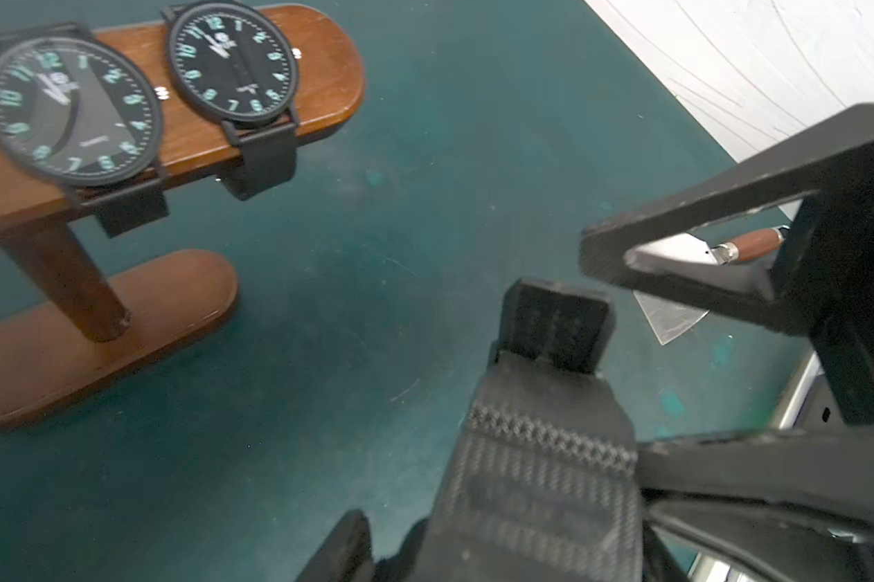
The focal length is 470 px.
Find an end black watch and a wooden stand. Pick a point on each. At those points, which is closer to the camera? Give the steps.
End black watch: pixel (70, 108), depth ≈ 12.9 cm
Wooden stand: pixel (61, 350), depth ≈ 22.1 cm
Depths: 12.9 < 22.1
Closer: end black watch
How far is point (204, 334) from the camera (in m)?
0.26
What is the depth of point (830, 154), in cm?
11.0
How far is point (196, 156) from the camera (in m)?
0.15
